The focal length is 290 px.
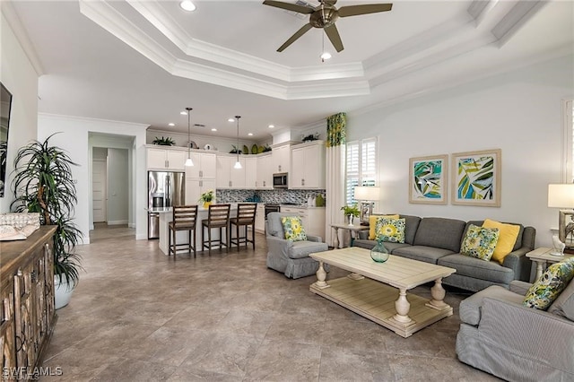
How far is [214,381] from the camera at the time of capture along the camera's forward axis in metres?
2.01

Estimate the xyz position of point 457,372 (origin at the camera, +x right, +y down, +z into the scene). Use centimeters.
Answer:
(125, 133, 212)

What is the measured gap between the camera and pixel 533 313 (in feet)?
6.29

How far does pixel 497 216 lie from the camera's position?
3.98 metres

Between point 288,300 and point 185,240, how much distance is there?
10.7 ft

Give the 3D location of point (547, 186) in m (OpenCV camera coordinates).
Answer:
(3.19, -0.05, 3.54)

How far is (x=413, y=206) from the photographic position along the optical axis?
499 centimetres

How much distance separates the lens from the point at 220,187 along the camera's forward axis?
8.53m

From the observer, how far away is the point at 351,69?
14.9ft

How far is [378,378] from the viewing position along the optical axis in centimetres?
205

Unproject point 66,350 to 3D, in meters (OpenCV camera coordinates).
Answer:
(-1.80, 1.30, 2.36)

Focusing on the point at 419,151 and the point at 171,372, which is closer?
the point at 171,372

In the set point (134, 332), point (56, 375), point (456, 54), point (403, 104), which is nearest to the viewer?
point (56, 375)

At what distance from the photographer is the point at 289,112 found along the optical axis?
238 inches

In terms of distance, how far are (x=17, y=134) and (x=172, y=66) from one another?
193 centimetres

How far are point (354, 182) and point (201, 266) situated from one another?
134 inches

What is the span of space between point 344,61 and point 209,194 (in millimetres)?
3706

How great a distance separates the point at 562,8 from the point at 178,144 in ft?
26.7

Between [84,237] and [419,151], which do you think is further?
[84,237]

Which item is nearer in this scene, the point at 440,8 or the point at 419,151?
the point at 440,8

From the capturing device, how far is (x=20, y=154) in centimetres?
289

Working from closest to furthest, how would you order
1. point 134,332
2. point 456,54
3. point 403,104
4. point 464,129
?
point 134,332 → point 456,54 → point 464,129 → point 403,104

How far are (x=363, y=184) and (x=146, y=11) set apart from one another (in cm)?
449
